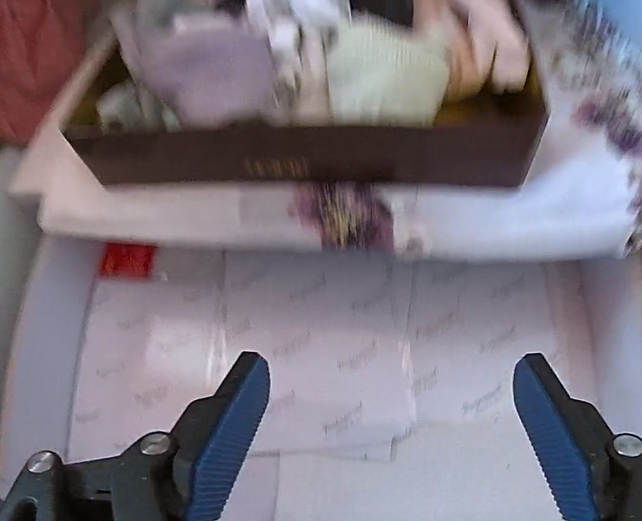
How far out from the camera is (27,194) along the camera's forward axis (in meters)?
0.301

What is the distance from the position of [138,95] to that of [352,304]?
0.231 metres

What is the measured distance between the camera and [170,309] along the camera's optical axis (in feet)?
1.210

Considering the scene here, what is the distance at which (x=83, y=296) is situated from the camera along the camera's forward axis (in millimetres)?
378

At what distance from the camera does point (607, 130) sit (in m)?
0.238

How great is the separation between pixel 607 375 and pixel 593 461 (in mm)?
287

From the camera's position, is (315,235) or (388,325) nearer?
(315,235)

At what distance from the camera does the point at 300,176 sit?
9.77 inches

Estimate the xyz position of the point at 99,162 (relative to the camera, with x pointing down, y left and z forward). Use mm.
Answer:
(-63, 153, 257)

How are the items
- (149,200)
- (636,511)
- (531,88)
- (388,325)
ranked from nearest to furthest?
(636,511) → (531,88) → (149,200) → (388,325)

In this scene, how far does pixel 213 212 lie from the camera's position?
0.262m

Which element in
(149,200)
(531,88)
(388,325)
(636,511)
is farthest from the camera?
(388,325)

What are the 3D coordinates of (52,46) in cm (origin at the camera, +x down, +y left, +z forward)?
(-20.0, 27.7, 32.0)

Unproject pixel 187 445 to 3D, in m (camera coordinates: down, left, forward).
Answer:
(0.035, 0.027, 0.074)

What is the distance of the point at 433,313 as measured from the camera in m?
0.337

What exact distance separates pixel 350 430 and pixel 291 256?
0.520ft

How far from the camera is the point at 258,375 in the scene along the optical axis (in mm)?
103

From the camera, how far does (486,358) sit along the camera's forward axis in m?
0.313

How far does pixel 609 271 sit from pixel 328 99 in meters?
0.256

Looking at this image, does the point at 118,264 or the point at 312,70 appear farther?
the point at 118,264

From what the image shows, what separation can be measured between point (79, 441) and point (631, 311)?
469 millimetres

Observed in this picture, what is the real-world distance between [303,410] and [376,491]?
0.083m
